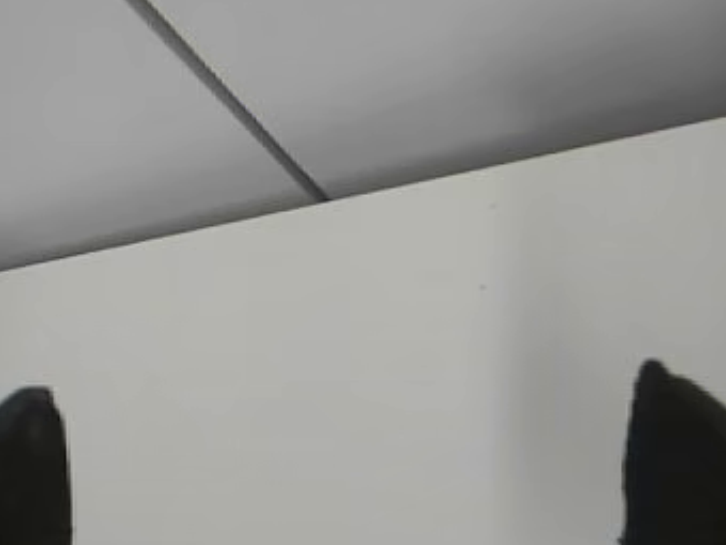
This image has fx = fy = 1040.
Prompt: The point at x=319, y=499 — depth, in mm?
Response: 278

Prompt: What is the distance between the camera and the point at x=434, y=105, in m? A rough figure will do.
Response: 0.31

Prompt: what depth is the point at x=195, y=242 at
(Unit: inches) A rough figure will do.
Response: 13

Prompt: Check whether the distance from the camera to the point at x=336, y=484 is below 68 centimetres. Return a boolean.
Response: true

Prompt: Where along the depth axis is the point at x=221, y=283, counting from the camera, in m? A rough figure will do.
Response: 0.32

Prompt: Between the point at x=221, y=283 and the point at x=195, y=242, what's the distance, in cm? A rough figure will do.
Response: 2

